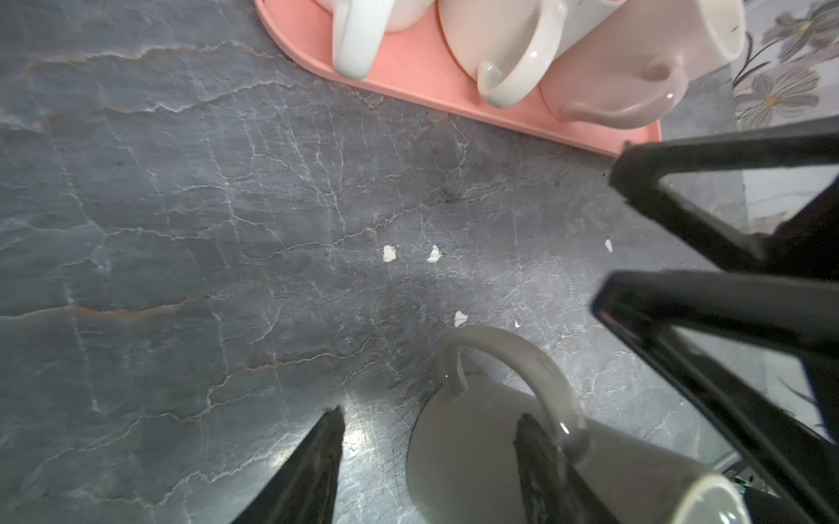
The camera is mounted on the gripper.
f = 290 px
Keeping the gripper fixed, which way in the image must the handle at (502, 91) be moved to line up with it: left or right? left
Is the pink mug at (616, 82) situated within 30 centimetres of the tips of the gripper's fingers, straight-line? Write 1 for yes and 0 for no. 1
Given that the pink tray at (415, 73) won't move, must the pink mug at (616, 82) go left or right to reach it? left
